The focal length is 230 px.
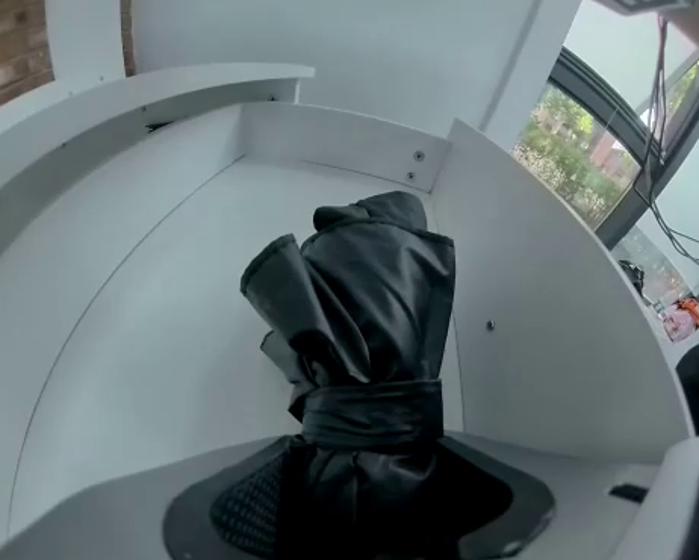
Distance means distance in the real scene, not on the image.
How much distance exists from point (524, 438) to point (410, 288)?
0.087 m

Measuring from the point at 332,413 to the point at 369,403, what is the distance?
1.5 cm

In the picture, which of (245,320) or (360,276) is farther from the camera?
(245,320)

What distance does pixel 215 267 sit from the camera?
17.4cm

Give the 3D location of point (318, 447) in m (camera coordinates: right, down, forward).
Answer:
(-0.012, 0.063, 0.072)

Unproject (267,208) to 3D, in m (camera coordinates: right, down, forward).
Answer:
(-0.088, -0.079, 0.239)

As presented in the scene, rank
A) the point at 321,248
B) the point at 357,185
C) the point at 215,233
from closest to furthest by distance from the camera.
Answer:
the point at 321,248
the point at 215,233
the point at 357,185

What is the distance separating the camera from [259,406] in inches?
4.35

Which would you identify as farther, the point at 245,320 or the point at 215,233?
the point at 215,233

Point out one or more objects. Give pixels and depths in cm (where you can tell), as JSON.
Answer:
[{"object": "umbrella", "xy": [366, 323], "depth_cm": 8.2}, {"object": "drawer floor", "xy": [156, 306]}]

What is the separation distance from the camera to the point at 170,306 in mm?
144

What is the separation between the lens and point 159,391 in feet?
0.343

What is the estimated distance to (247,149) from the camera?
33.6 centimetres

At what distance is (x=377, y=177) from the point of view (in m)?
0.331

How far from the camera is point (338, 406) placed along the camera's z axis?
0.249 ft

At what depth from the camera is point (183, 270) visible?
0.553 feet

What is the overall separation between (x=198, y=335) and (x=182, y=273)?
0.066 m
